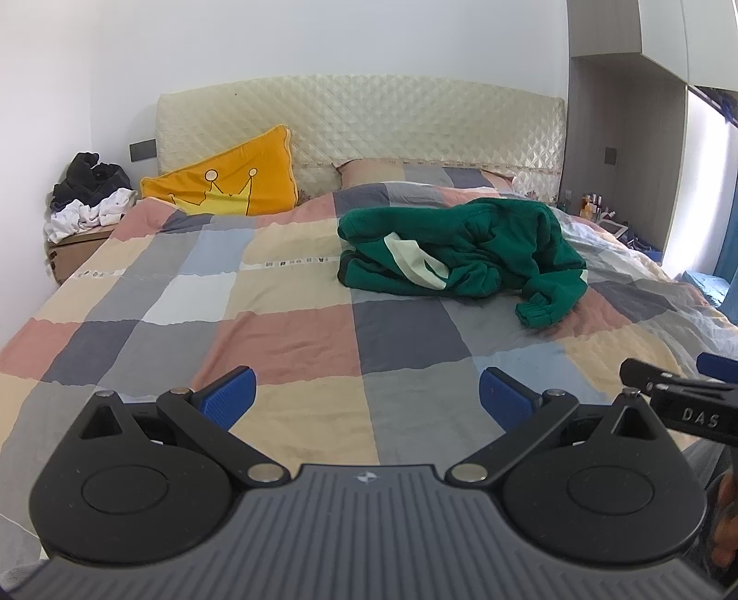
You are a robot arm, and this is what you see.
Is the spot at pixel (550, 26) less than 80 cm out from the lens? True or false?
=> False
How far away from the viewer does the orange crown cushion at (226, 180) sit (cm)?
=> Roughly 112.1 cm from the viewpoint.
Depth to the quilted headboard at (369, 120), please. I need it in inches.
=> That's 48.8 in.
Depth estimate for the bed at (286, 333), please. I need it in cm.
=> 54.1 cm or so.
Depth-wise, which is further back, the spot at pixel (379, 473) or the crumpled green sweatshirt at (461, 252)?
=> The crumpled green sweatshirt at (461, 252) is farther.
